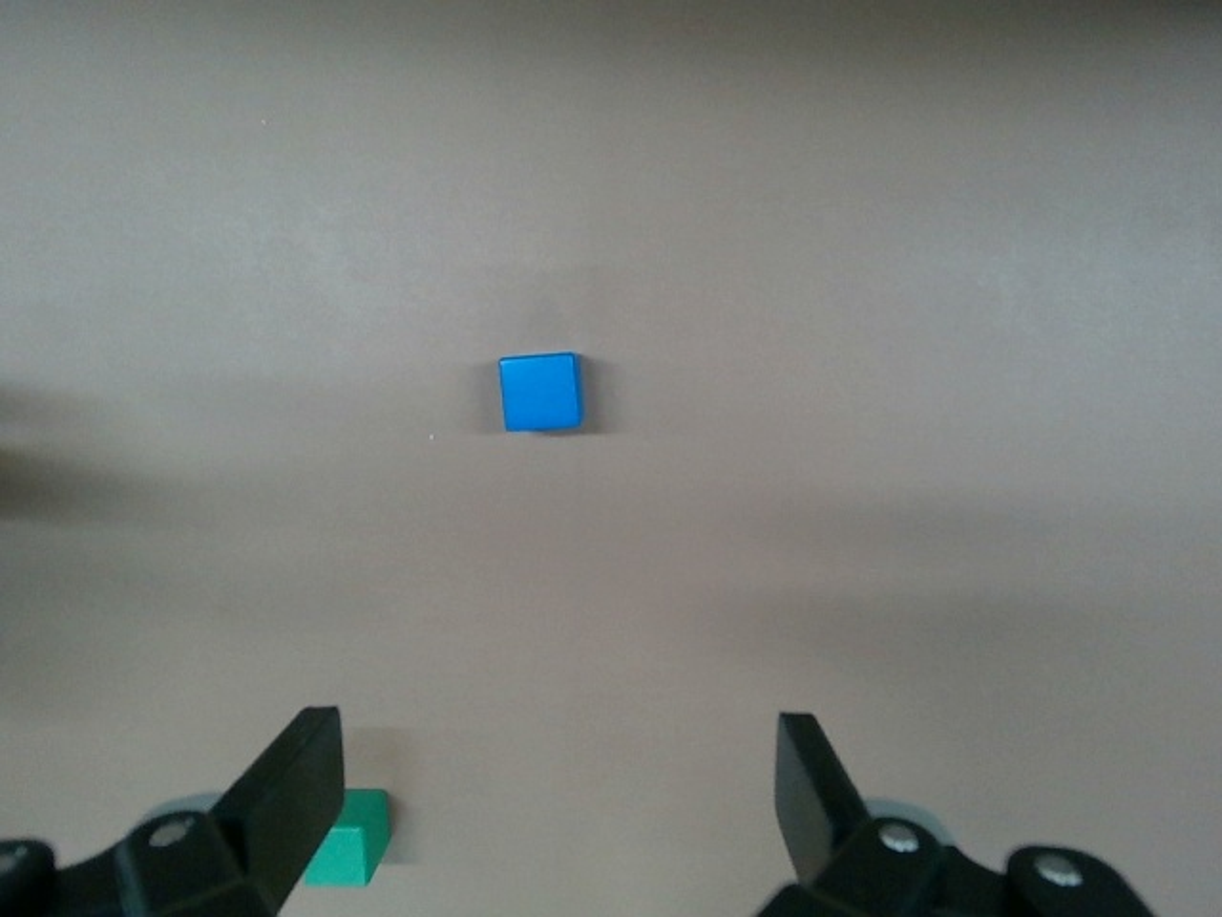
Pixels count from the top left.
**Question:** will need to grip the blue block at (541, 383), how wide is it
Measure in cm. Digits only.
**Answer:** 5.2

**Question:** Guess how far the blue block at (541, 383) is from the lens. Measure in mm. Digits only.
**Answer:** 489

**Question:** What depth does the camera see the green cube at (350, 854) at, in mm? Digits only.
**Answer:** 552

